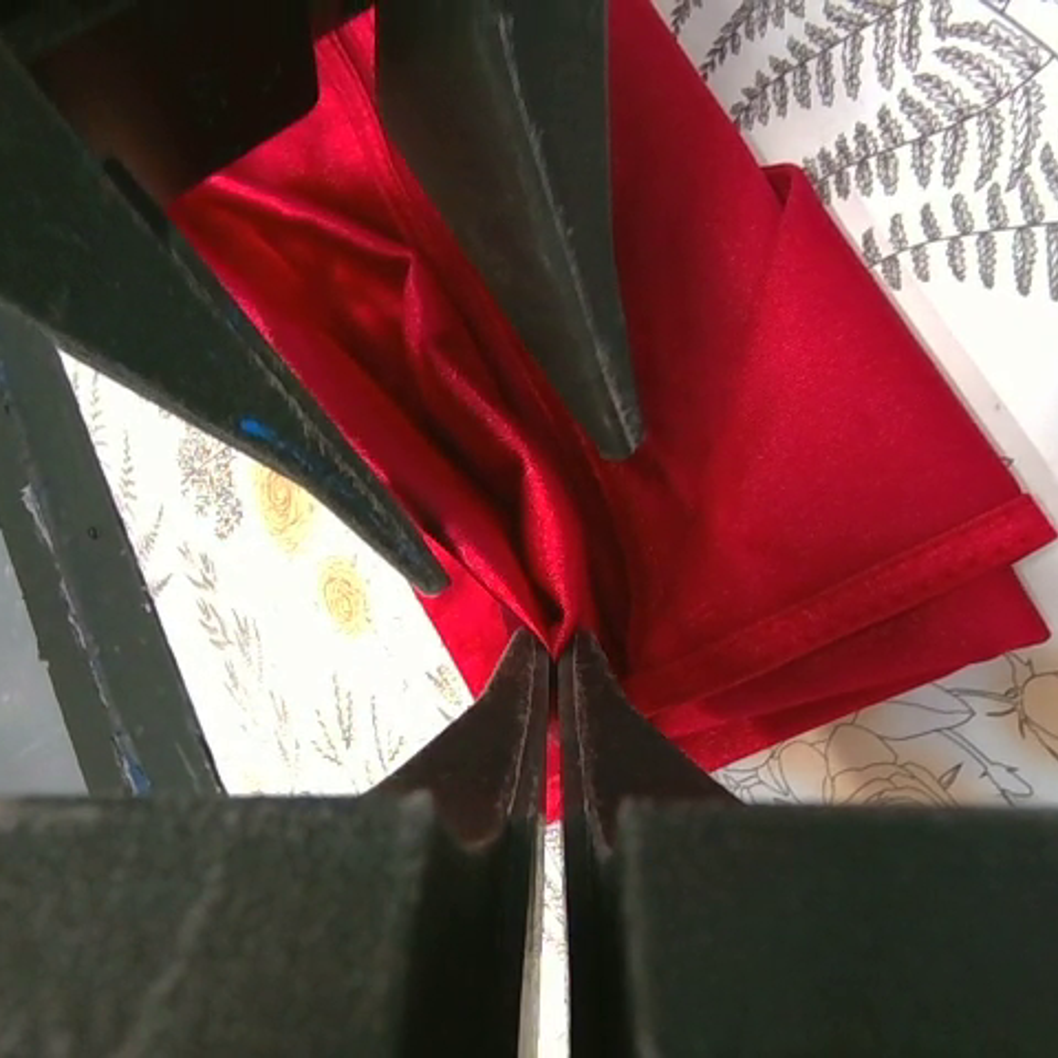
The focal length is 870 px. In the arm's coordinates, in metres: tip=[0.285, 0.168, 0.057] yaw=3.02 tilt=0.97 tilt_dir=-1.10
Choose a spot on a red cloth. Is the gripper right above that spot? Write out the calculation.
Red cloth: pixel (801, 549)
Going straight down, the gripper lands at: (642, 624)
Gap right in the picture ≈ 0.029 m
Gap up in the picture ≈ 0.017 m
Picture right, in the arm's axes = (cos(yaw), sin(yaw)) = (cos(3.02), sin(3.02)) = (-0.993, 0.121)
Picture up, in the arm's axes = (-sin(yaw), cos(yaw)) = (-0.121, -0.993)
Move = gap right × picture right + gap up × picture up = 0.029 × (-0.993, 0.121) + 0.017 × (-0.121, -0.993) = (-0.031, -0.013) m
New position = tip + move = (0.285, 0.168) + (-0.031, -0.013) = (0.254, 0.155) m
Distance to move = √((-0.031)² + (-0.013)²) = 0.034 m
Lined up (within 0.02 m)? 0.034 ≥ 0.02, so no
